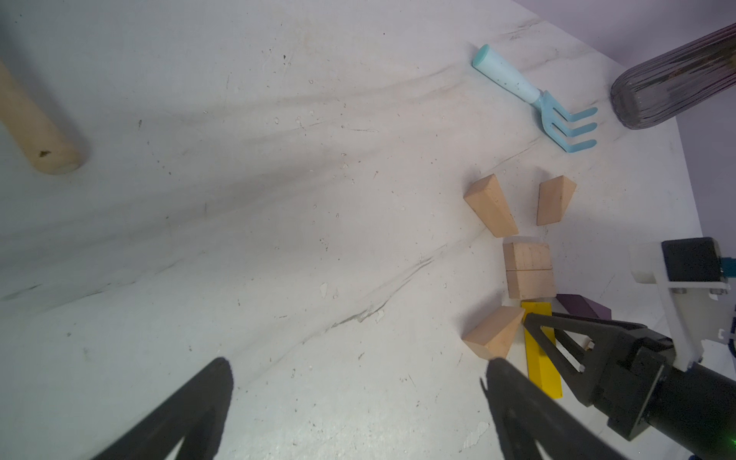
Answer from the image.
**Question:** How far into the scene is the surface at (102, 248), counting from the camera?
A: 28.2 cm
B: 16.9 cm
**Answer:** B

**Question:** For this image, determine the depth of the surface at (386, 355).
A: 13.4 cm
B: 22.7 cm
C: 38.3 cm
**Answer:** B

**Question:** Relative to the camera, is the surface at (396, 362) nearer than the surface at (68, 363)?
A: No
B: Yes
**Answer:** A

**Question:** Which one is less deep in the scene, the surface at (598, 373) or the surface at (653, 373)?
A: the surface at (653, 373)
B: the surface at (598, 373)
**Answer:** A

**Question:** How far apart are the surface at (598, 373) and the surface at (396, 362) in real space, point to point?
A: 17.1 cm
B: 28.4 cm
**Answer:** A

